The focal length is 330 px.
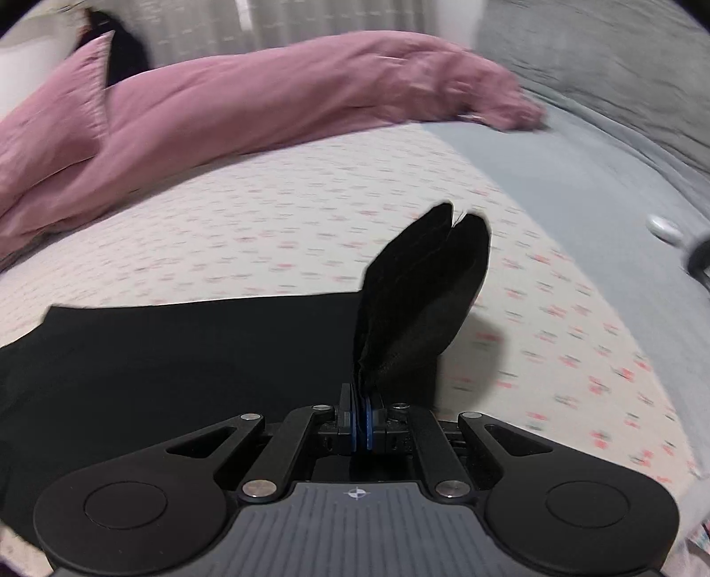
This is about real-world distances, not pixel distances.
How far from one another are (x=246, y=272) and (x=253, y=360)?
0.119 metres

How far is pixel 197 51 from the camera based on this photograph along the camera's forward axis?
158.3 cm

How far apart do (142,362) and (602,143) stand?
0.884m

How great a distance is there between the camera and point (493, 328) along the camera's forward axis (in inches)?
9.07

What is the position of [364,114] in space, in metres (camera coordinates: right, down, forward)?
(0.020, -0.367, 0.627)

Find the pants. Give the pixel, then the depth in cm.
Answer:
(177, 355), 23.7 cm

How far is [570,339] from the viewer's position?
20.9 centimetres

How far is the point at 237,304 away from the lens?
277 mm

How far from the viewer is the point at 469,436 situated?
0.247ft

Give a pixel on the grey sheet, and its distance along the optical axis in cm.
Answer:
(577,186), 38.9 cm

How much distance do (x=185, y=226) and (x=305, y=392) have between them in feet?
1.126

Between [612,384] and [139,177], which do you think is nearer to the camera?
[612,384]

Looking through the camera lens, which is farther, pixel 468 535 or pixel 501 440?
pixel 501 440

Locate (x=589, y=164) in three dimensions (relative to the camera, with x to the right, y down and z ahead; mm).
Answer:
(418, -232, 451)

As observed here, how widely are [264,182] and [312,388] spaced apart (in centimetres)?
38.5

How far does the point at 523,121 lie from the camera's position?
22.01 inches

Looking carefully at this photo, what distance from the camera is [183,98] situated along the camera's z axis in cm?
52.6

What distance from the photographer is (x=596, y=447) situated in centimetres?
14.5

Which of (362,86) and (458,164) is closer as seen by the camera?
(458,164)
